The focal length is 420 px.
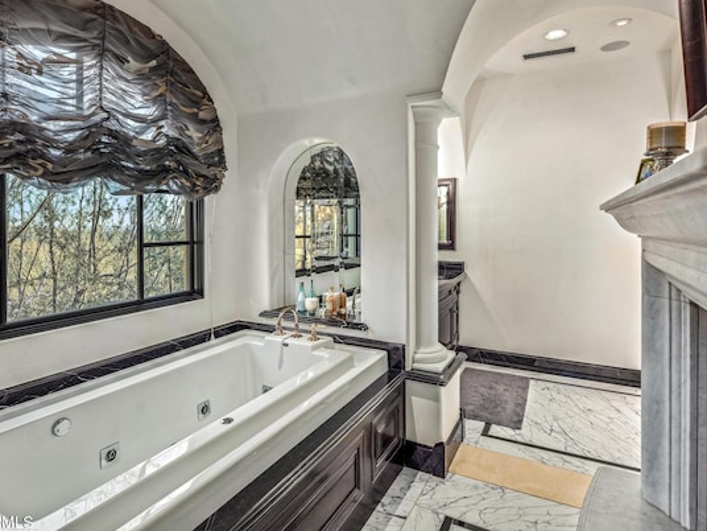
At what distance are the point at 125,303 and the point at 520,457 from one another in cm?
261

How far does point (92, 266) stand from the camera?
236 centimetres

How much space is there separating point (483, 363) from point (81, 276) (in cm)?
364

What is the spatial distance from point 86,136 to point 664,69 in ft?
14.0

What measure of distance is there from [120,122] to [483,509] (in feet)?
9.13

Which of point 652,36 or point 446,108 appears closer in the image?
point 446,108

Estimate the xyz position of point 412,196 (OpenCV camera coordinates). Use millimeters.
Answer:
(355, -417, 2511)

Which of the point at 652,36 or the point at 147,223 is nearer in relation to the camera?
the point at 147,223

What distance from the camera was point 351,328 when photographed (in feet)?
8.98

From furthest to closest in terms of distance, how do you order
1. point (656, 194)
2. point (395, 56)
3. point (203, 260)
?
1. point (203, 260)
2. point (395, 56)
3. point (656, 194)

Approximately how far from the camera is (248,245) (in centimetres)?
313

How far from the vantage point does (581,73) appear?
3.73m

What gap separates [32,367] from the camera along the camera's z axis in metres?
2.02

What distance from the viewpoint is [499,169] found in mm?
4146

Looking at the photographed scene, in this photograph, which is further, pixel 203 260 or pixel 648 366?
pixel 203 260

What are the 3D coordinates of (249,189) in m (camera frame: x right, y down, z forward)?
(-0.76, -0.55, 3.07)

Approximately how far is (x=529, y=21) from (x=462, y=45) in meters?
0.51

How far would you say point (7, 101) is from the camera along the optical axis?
1826mm

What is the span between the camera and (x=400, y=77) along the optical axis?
2.41m

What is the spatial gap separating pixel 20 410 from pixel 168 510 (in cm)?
116

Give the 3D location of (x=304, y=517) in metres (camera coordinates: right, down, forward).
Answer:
(-0.18, 0.93, 1.55)

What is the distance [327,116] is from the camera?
106 inches

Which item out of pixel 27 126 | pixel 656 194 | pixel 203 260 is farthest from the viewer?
pixel 203 260
